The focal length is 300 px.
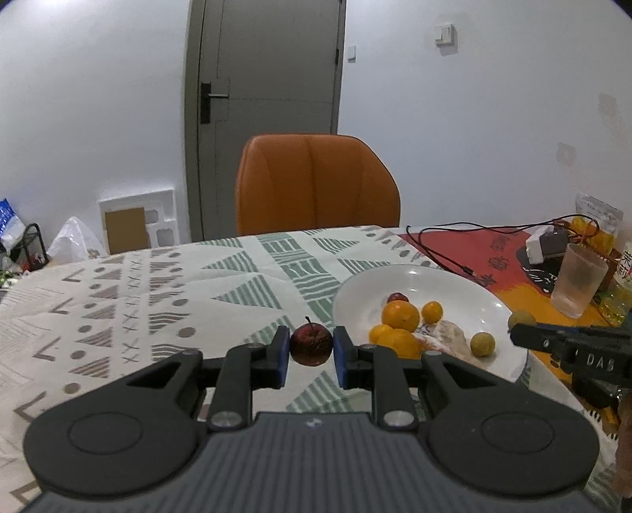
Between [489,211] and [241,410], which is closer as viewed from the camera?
[241,410]

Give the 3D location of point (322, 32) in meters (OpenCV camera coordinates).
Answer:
(0.054, -1.355, 1.329)

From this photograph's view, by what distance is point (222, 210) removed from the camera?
1.628m

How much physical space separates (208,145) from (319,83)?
73.4 centimetres

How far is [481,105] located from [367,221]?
57.2 cm

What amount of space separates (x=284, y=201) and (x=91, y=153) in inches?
50.72

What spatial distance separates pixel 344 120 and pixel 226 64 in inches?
29.39

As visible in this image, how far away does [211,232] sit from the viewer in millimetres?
1658

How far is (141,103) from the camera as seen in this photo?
1.173 meters

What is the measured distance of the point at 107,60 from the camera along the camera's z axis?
95.8 cm

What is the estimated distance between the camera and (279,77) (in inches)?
54.82

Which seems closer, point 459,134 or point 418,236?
point 418,236

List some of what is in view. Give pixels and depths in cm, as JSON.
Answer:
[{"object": "plate", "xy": [490, 300], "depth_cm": 29.8}, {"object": "small red apple", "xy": [311, 344], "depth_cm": 13.2}, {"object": "tabletop", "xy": [158, 300], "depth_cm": 30.8}, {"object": "chair", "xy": [316, 182], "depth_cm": 78.0}]

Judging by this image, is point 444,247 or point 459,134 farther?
point 459,134

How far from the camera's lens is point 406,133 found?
3.717 ft

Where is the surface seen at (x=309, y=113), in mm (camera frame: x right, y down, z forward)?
(-22, -875, 1555)

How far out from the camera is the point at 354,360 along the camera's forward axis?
0.340ft

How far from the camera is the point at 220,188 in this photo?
61.72 inches
